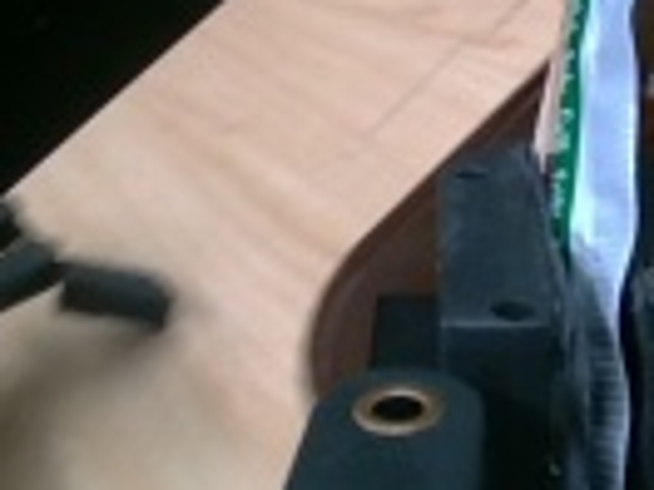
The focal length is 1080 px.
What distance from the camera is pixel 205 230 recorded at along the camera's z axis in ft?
1.404

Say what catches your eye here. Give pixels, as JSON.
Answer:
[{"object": "thin sachet", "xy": [606, 32]}]

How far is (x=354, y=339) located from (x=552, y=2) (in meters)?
0.189

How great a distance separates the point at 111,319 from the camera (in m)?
0.423

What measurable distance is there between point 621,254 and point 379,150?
1.060 ft

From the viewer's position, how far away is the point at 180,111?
48.4 cm

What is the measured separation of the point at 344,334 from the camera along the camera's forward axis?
281 millimetres

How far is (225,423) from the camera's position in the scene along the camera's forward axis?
363 millimetres

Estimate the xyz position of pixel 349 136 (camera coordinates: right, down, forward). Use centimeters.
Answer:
(0.9, -4.3, 41.8)

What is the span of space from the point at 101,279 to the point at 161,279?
0.097 feet

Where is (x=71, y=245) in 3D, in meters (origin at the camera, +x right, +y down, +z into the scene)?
(-0.103, -0.001, 0.463)

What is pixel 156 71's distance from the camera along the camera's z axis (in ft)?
1.689

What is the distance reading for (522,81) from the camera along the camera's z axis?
0.389 m

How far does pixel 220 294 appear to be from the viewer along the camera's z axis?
402mm
